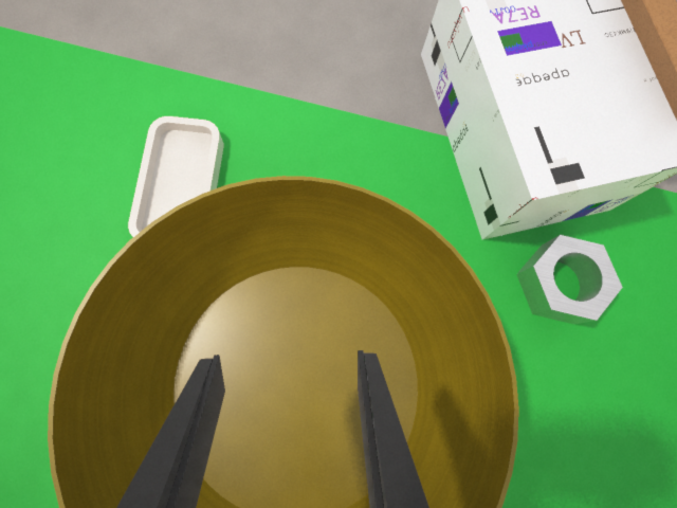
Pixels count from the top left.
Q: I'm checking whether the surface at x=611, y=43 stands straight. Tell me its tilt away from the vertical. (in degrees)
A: 90
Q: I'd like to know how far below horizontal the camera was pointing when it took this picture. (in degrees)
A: 76
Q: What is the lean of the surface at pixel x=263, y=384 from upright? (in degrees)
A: 90
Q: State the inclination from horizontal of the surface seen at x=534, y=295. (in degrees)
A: 90
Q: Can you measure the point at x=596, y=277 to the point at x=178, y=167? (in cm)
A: 22.4
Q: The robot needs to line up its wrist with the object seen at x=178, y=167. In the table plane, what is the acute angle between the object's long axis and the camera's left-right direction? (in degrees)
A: 85
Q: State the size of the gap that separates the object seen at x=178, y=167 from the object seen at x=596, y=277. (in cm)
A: 16.5
